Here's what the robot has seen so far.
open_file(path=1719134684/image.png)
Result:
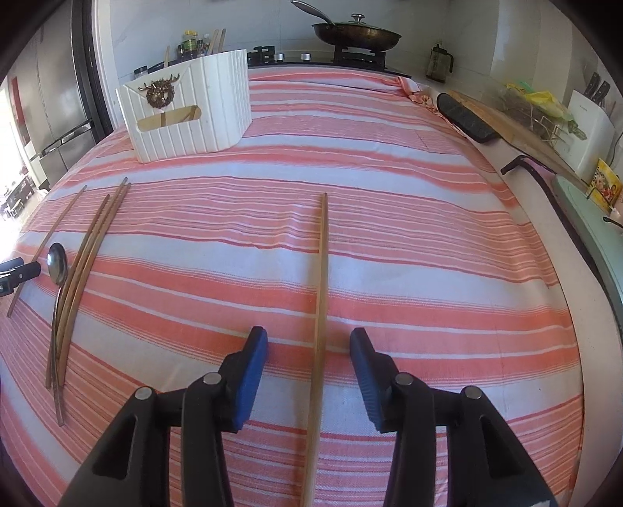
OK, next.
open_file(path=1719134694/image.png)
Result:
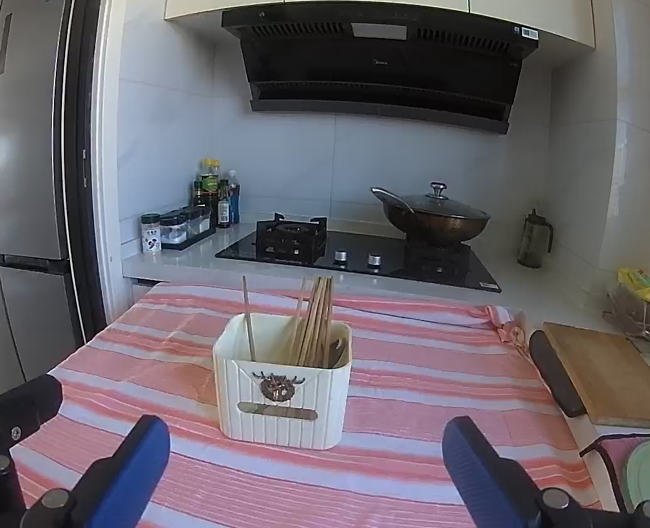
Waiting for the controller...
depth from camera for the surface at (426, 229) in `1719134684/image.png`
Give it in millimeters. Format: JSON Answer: {"answer_mm": 172}
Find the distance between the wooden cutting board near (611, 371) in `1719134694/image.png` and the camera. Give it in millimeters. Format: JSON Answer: {"answer_mm": 502}
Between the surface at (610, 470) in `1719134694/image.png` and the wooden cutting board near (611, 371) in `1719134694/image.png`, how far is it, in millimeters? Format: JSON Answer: {"answer_mm": 244}
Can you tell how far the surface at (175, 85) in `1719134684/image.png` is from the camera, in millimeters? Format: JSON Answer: {"answer_mm": 171}
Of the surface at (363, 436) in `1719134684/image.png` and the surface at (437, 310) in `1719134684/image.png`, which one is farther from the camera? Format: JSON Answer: {"answer": "surface at (437, 310) in `1719134684/image.png`"}
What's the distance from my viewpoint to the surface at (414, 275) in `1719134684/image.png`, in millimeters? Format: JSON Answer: {"answer_mm": 147}
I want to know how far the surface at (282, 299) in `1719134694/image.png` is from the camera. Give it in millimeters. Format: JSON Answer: {"answer_mm": 843}
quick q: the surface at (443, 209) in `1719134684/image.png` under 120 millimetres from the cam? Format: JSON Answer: {"answer": false}
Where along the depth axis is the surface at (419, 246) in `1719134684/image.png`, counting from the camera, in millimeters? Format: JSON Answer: {"answer_mm": 161}
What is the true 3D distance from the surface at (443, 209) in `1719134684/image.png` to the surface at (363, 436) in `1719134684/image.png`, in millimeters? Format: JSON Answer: {"answer_mm": 191}
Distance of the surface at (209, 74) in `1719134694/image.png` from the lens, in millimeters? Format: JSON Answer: {"answer_mm": 1289}
